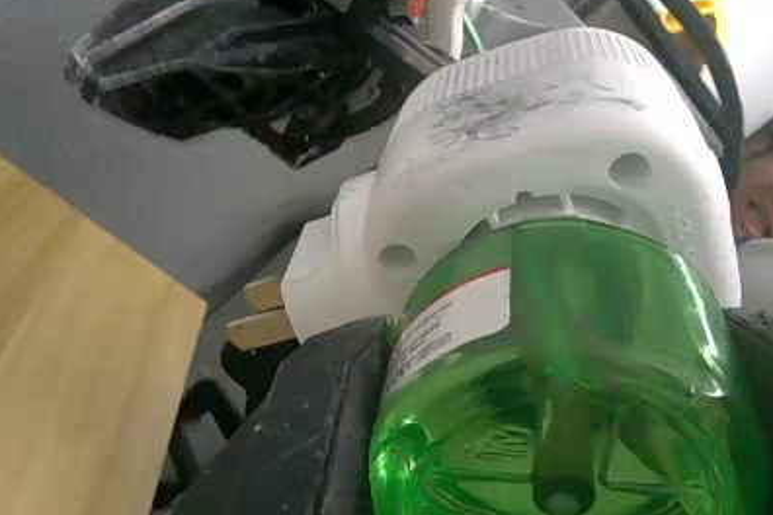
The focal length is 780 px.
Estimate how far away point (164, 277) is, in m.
0.564
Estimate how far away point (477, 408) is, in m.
0.076
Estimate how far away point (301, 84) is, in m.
0.179
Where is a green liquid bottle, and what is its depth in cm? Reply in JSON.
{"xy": [570, 469], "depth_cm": 7.8}
